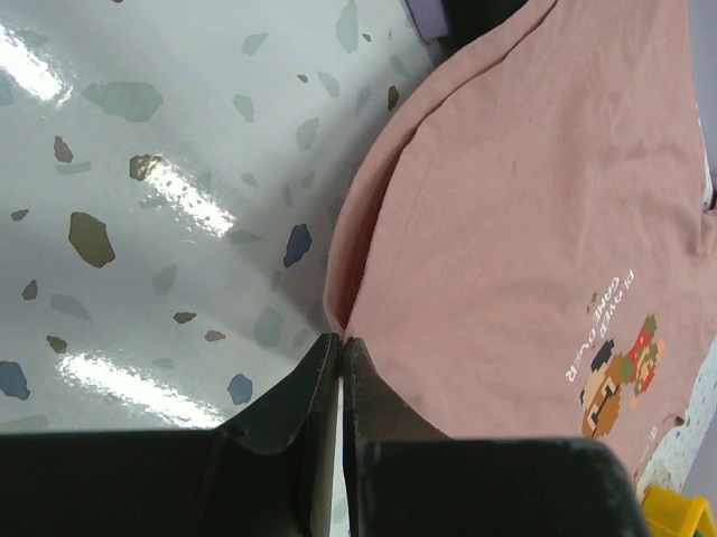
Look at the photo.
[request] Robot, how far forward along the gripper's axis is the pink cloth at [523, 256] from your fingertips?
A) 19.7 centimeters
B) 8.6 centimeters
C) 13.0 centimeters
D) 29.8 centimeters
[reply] C
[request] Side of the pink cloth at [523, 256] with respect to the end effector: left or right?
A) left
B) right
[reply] B
